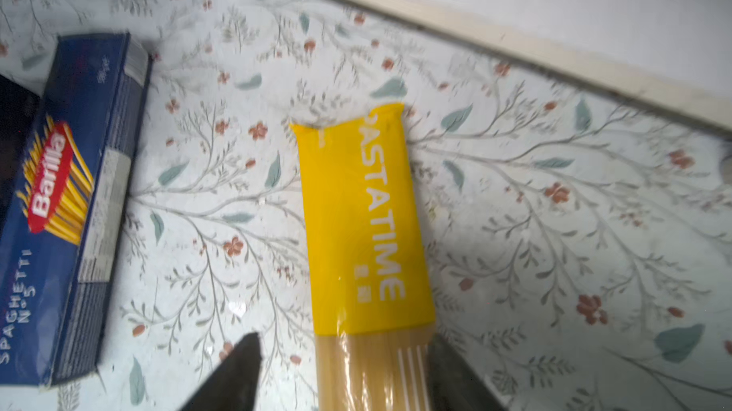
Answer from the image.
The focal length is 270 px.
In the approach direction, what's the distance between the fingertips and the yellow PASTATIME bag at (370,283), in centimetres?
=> That'd be 7.1 cm.
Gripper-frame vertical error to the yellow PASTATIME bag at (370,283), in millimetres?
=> The gripper should go 41 mm down.
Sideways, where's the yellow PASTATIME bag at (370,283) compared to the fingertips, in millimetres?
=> Looks like 19 mm right.
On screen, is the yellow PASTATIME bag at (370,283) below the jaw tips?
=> Nope.
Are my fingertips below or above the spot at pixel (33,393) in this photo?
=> In the photo, the fingertips are above the spot at pixel (33,393).
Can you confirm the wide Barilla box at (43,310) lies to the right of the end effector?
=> Nope.
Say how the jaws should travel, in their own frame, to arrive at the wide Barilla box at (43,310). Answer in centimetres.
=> It's 20.2 cm left, 6.0 cm down and 7.1 cm forward in the gripper's frame.
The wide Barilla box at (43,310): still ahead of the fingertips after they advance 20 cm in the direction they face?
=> Nope.
